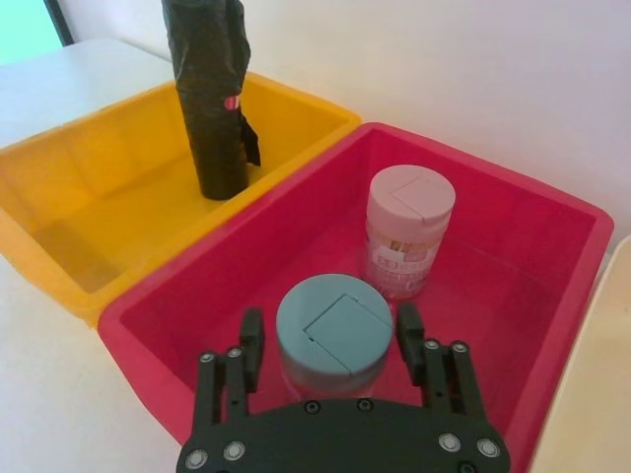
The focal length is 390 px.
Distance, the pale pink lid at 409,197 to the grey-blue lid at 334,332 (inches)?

Around 3.8 in, point to point.

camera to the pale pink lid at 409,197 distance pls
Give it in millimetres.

Roughly 217 mm from the viewpoint.

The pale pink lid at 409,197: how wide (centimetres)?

4.5 cm, roughly.

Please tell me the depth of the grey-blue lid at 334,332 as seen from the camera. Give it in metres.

Approximately 0.155 m.

